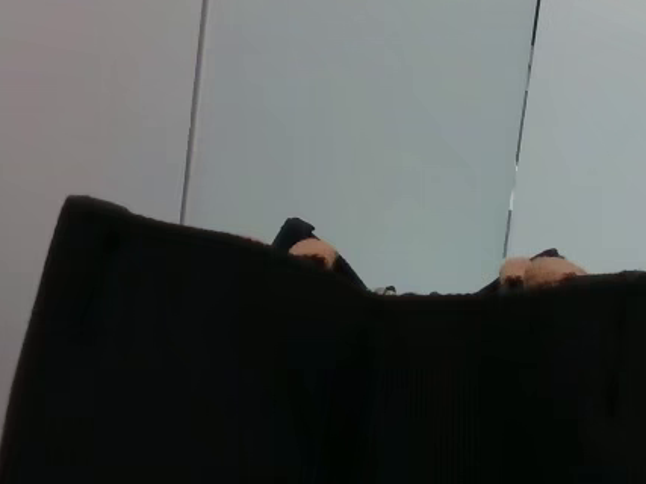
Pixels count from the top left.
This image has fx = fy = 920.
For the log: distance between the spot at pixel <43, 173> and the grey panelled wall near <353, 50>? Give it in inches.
~10.0 in.
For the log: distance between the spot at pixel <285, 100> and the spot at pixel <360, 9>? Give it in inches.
~3.9 in.
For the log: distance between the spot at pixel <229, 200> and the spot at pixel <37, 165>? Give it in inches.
~5.0 in.
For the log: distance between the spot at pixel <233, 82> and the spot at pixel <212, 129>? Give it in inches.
~1.2 in.
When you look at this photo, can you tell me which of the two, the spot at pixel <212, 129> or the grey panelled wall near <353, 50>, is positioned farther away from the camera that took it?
The grey panelled wall near <353, 50>.
